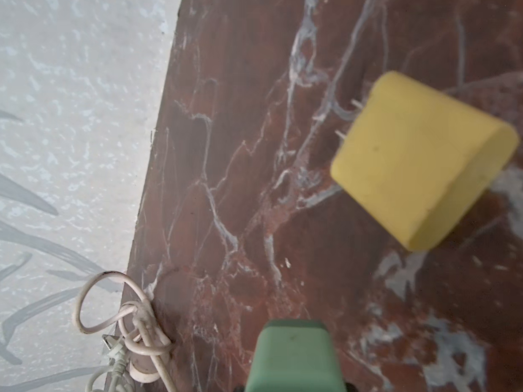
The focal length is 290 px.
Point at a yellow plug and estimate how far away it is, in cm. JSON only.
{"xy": [425, 151], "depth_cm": 8.5}
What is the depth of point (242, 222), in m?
0.205
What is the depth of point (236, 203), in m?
0.211
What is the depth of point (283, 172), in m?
0.174
